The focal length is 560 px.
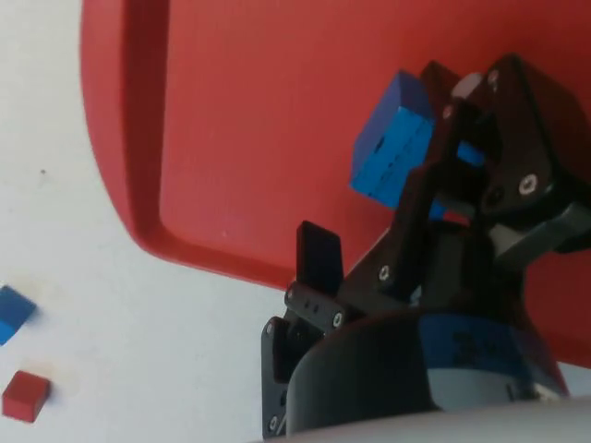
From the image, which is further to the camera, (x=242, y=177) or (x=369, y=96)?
(x=242, y=177)

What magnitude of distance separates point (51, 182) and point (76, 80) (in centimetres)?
7.9

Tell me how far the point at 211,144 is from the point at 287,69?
67 millimetres

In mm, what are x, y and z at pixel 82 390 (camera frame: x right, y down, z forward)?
(-190, 141, 502)

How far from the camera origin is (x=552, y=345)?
0.38 metres

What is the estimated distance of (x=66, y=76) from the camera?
32.5 cm

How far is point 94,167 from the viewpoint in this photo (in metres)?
0.36

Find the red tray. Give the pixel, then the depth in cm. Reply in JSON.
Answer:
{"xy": [259, 112], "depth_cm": 31.8}

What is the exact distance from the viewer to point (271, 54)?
298 mm

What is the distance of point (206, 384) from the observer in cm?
47.2

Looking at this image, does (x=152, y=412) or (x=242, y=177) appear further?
(x=152, y=412)

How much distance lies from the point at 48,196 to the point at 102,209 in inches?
1.44

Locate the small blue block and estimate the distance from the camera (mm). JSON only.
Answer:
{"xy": [10, 311], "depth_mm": 426}

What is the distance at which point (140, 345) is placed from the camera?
0.46 metres

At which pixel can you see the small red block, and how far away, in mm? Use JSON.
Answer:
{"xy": [24, 394], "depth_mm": 482}

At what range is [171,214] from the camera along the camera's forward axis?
0.37 m

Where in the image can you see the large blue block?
[391,147]

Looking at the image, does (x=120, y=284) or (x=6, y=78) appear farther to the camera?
(x=120, y=284)

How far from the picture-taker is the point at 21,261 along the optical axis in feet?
1.38

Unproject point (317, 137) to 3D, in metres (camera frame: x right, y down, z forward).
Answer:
(0.011, -0.054, 0.322)

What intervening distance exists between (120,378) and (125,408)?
41 millimetres
